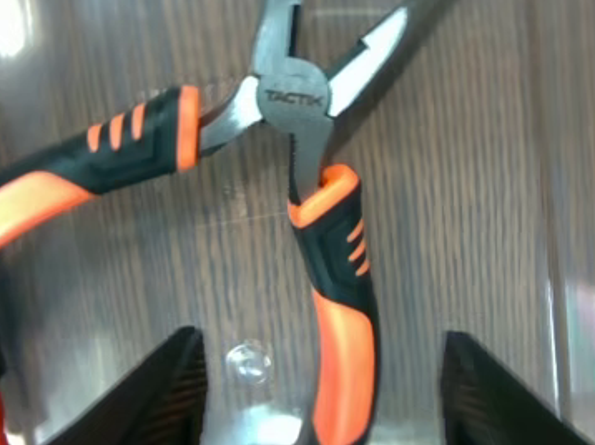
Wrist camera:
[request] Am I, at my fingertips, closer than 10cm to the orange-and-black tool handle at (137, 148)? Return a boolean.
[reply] True
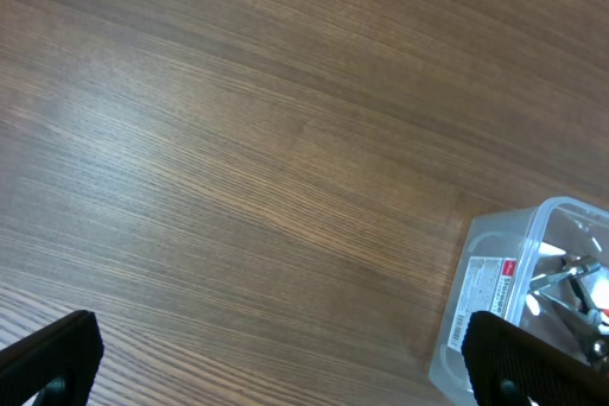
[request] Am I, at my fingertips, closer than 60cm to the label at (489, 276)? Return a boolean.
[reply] True
